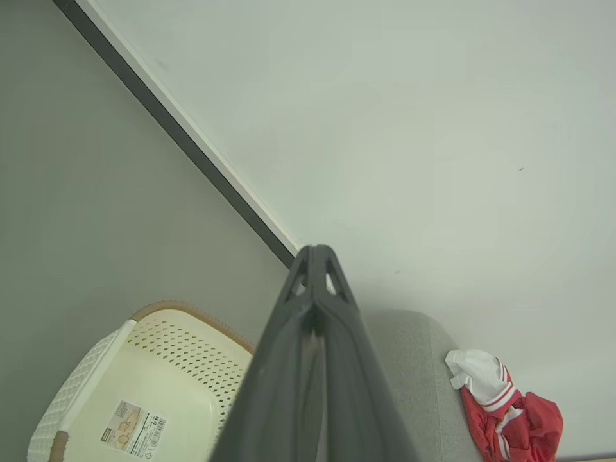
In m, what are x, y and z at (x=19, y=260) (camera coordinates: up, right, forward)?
(-0.038, -0.380, 0.398)

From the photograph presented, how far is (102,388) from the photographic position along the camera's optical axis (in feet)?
1.415

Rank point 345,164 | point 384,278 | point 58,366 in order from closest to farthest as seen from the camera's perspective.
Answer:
point 58,366 → point 345,164 → point 384,278

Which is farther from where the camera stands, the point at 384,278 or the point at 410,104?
the point at 384,278

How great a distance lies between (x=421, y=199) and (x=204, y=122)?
0.488 metres

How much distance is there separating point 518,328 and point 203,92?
98.9 centimetres

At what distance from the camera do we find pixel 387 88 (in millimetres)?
566

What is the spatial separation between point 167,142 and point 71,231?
30.1 centimetres

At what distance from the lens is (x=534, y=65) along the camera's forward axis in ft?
1.647

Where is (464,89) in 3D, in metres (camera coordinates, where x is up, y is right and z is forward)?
(0.248, 0.275, 0.544)

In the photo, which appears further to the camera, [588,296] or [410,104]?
[588,296]

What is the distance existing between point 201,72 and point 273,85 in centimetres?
14.1

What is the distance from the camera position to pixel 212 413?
522mm

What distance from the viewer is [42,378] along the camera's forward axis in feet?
1.213

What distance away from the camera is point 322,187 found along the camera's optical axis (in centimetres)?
69.7

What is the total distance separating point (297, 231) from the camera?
2.552 feet

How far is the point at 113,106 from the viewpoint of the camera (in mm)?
612

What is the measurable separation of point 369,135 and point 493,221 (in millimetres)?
335

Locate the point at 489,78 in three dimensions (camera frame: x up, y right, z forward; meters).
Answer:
(0.260, 0.310, 0.526)

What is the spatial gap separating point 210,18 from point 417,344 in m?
0.732

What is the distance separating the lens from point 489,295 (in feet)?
2.587

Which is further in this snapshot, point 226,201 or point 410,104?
point 226,201

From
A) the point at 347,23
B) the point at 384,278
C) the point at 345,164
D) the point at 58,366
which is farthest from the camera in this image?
the point at 384,278
